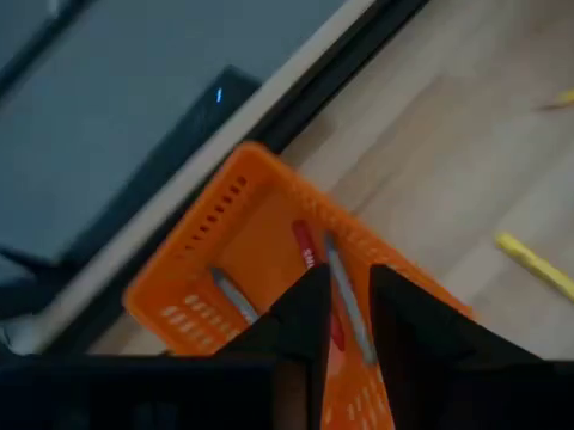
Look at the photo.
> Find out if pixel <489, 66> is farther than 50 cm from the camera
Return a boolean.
false
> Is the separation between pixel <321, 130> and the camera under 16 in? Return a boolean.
true
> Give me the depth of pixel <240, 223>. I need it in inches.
roughly 10.0 in
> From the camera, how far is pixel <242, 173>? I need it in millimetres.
roughly 216 mm
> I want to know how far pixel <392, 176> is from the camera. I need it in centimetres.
roughly 24.5 cm
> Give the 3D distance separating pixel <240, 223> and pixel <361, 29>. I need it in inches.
roughly 5.7 in
